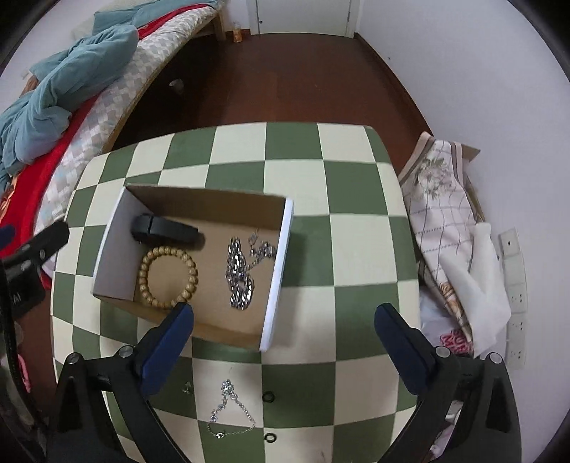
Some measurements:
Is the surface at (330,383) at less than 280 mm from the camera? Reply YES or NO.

YES

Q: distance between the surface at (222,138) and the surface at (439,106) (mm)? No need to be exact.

1003 mm

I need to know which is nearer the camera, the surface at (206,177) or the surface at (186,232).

the surface at (186,232)

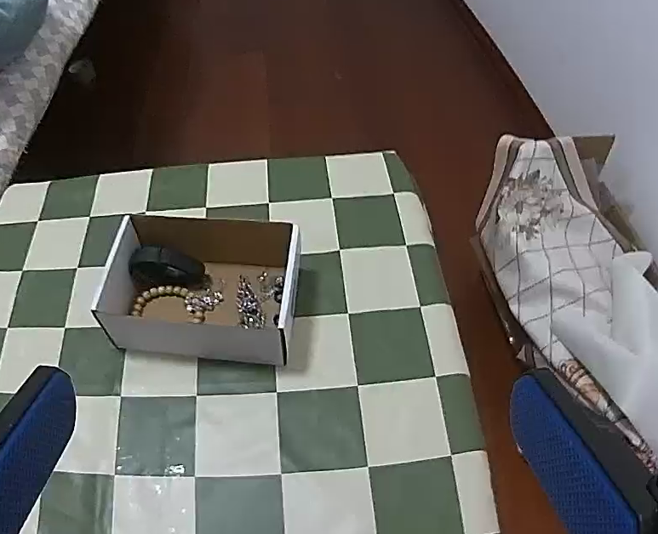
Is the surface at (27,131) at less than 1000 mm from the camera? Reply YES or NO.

YES

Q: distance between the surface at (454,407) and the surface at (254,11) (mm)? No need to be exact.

1784 mm

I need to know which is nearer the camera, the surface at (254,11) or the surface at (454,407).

the surface at (454,407)

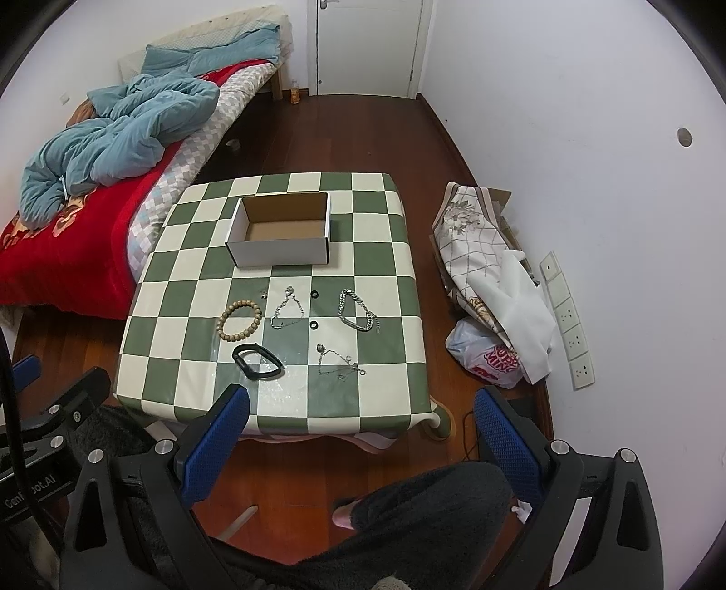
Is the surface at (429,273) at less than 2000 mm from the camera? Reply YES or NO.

YES

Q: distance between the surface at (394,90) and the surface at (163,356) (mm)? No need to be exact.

2554 mm

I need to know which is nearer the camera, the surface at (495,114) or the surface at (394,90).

the surface at (495,114)

